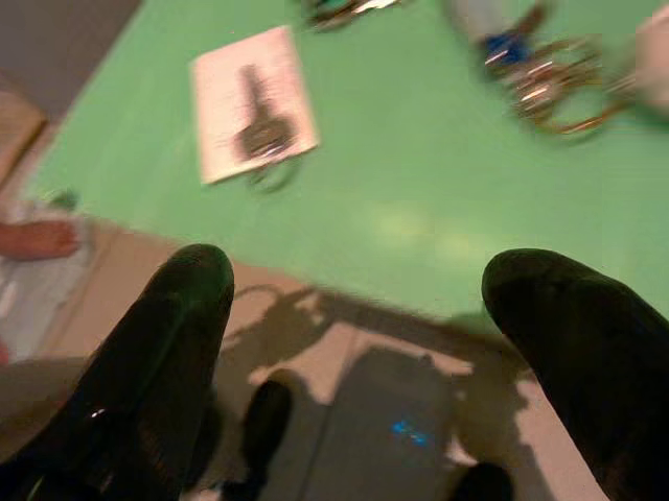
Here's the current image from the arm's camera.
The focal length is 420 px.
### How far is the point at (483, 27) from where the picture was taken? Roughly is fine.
0.19 m

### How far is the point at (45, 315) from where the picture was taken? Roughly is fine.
0.85 m

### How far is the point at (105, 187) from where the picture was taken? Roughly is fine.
0.21 m

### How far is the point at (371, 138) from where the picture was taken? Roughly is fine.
0.19 m

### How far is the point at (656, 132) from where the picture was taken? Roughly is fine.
0.15 m

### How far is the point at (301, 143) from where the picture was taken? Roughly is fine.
0.18 m

